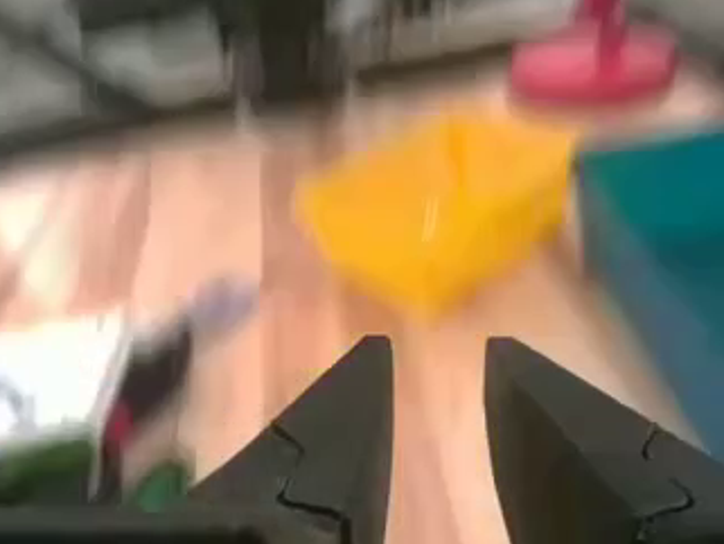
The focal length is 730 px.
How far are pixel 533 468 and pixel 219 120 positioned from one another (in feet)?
2.24

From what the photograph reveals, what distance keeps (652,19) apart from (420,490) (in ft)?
1.86

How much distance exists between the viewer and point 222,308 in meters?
0.45

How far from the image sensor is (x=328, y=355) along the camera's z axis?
398mm

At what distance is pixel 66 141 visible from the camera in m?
0.74

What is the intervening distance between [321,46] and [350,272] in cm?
34.3

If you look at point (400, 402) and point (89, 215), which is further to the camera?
point (89, 215)

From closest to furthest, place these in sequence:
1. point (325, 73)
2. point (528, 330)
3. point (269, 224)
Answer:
point (528, 330) < point (269, 224) < point (325, 73)

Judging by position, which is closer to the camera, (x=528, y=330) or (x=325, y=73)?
(x=528, y=330)

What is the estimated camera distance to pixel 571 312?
39.4 centimetres

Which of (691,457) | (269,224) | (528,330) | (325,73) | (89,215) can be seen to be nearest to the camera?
(691,457)

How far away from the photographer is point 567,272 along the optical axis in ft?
1.39

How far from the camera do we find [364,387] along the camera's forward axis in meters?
0.09

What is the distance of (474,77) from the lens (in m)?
0.71

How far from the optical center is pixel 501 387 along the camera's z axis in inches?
3.73

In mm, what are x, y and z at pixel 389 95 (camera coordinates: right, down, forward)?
(27, -171, 708)

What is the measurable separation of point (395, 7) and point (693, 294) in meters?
0.47

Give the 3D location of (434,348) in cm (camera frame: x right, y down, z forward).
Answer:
(3.8, 4.0, 38.9)

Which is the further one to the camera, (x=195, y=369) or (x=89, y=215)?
(x=89, y=215)

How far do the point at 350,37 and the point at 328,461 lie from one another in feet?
2.31

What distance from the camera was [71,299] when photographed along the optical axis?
0.49 m

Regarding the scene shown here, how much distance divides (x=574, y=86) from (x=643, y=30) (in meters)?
0.11

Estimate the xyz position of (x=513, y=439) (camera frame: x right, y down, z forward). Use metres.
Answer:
(0.019, 0.020, 0.091)
